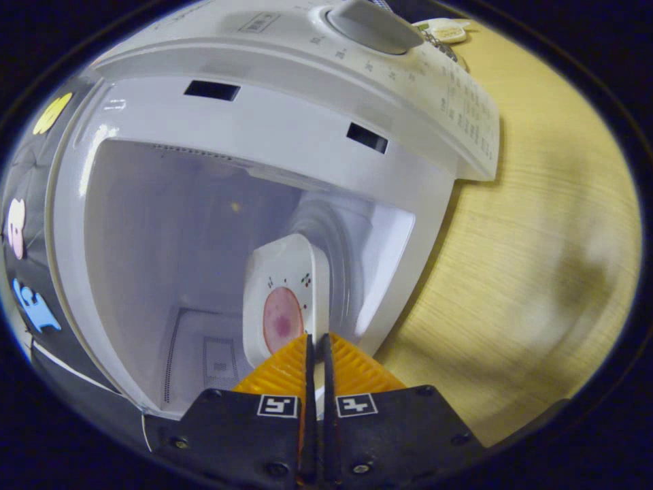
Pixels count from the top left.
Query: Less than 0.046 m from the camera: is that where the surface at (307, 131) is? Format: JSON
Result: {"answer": false}
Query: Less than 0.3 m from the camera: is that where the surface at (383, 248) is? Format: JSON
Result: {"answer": true}
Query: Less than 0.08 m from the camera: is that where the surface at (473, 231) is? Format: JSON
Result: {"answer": false}
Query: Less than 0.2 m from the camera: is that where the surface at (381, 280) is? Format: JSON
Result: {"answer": true}
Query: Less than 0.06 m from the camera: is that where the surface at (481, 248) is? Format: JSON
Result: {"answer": false}
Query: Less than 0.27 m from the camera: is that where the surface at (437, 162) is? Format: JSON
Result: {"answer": true}
